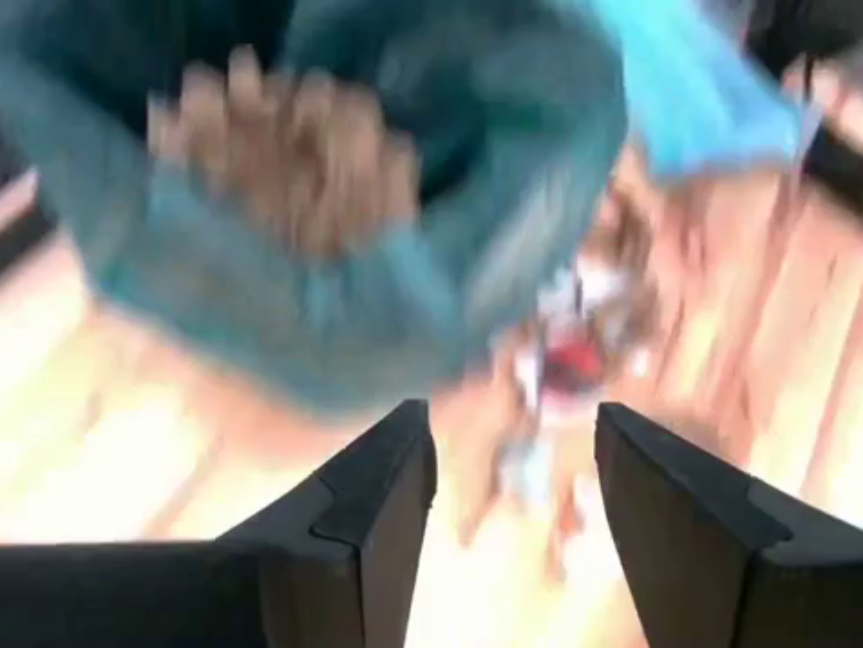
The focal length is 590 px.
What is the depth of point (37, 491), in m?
0.350
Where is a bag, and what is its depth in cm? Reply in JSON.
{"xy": [359, 328], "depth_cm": 19.5}
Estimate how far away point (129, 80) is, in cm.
25.0
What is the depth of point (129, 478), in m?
0.366
